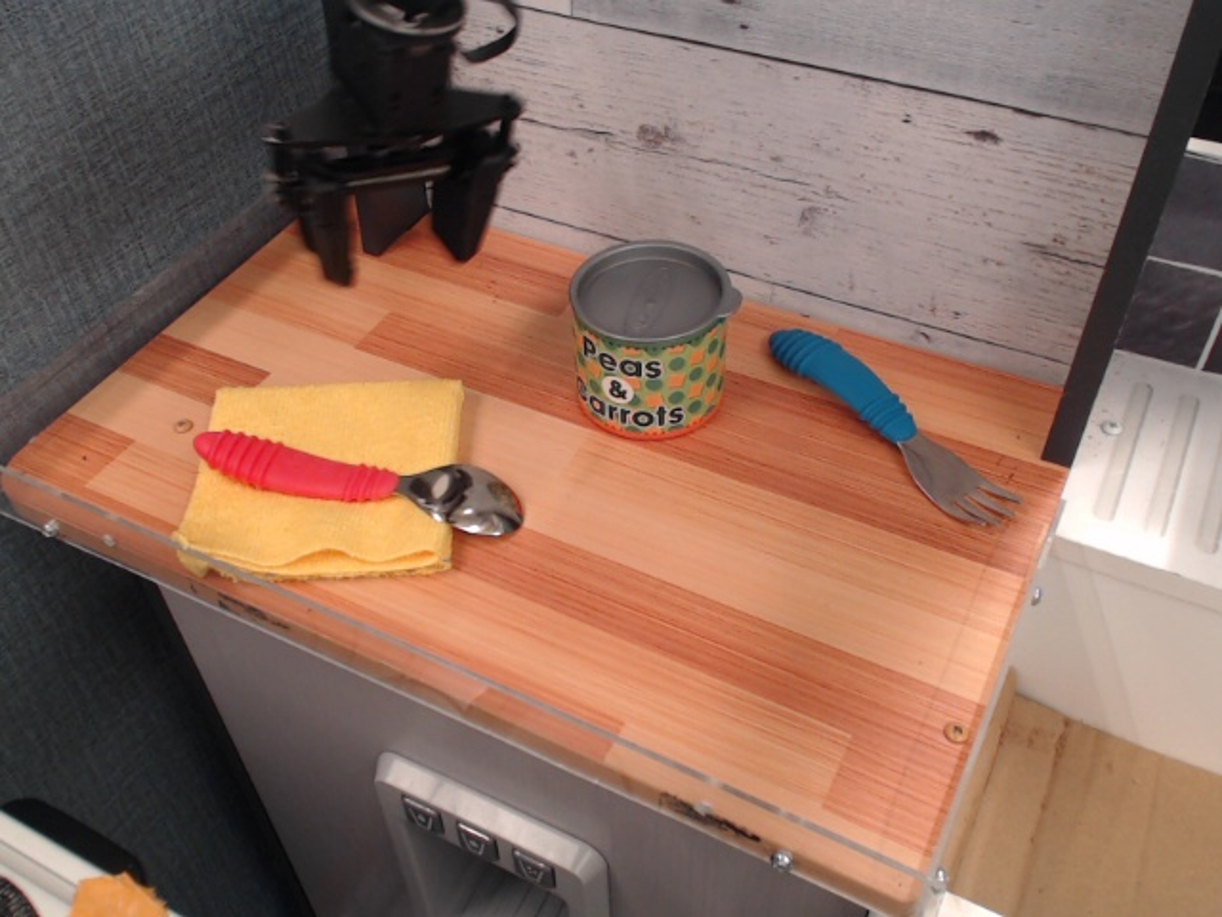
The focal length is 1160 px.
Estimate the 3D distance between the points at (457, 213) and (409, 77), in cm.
7.2
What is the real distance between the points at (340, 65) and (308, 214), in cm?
5.6
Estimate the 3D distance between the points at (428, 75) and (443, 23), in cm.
2.3
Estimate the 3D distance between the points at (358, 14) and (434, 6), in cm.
2.6
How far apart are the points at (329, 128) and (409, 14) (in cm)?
5.4
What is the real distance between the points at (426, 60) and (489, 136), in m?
0.052
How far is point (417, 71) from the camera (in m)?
0.410
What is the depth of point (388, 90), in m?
0.409
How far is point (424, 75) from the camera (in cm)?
41.3
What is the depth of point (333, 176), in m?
0.425
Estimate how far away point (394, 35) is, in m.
0.389
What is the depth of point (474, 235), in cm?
47.9
